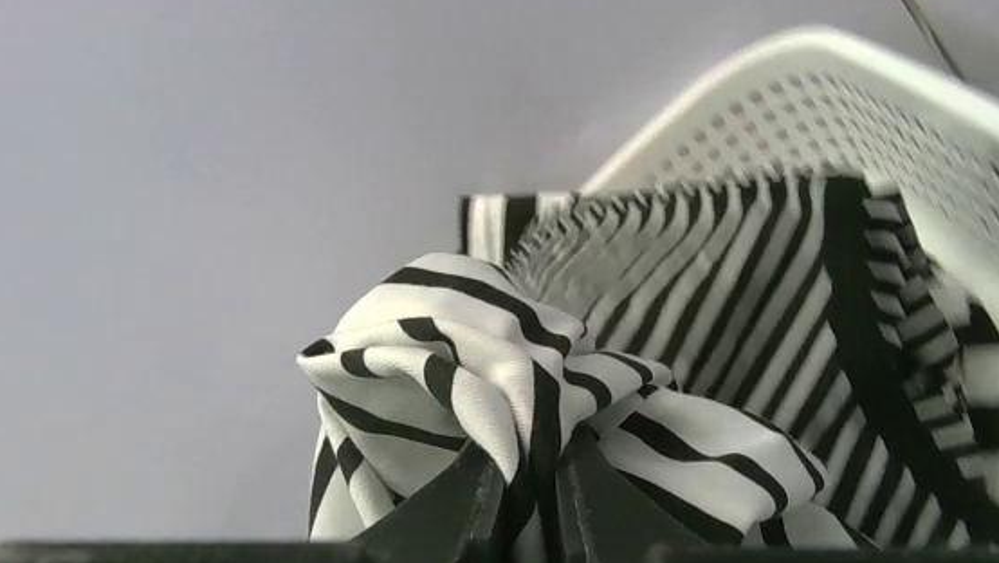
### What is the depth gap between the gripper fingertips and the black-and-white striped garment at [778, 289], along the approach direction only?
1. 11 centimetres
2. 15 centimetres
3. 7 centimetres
3

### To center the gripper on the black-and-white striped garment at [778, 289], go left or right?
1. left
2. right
2

